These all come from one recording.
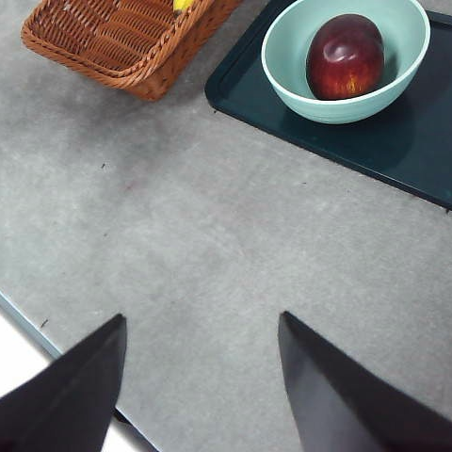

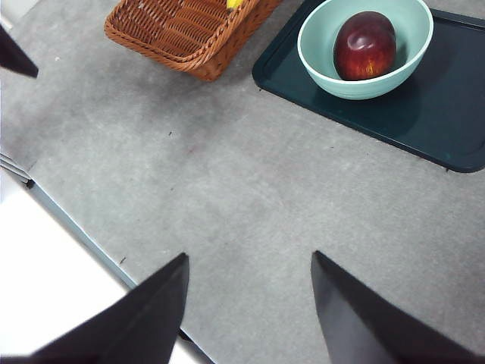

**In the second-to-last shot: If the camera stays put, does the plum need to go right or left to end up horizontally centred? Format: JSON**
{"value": "left"}

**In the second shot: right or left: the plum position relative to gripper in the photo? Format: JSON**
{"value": "right"}

